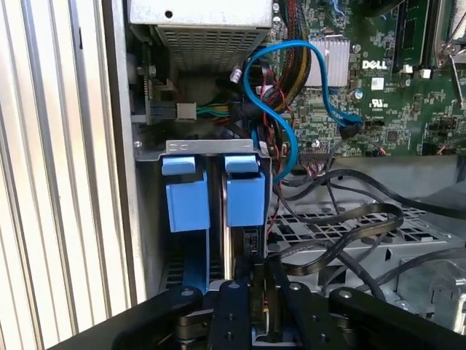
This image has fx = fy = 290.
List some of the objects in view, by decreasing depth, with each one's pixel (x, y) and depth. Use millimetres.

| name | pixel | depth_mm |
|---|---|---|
| green motherboard | [407, 113] | 304 |
| ribbed metal panel | [63, 273] | 299 |
| black cable | [337, 146] | 299 |
| black cable | [303, 180] | 298 |
| silver heat sink | [335, 51] | 272 |
| black cable | [230, 125] | 235 |
| black cable | [277, 132] | 215 |
| black cable | [454, 253] | 205 |
| silver heat sink | [200, 35] | 139 |

